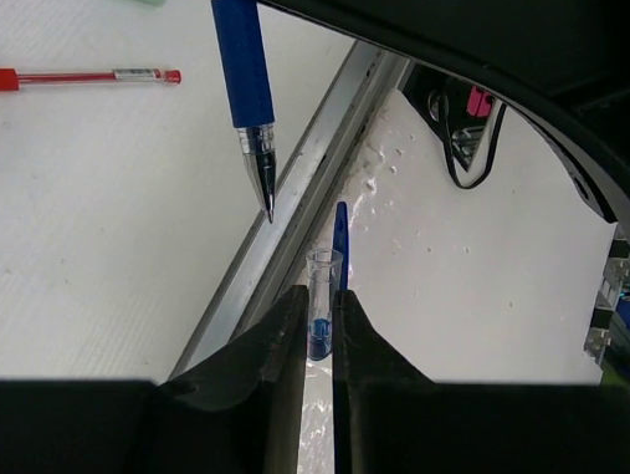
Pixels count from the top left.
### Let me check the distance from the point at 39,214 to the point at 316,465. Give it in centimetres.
26.5 centimetres

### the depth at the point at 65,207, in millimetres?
259 millimetres

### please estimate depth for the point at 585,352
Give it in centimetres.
68.4 centimetres

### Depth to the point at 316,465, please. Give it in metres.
0.373 metres

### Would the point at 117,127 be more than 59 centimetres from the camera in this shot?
No

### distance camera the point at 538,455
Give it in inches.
1.2 inches

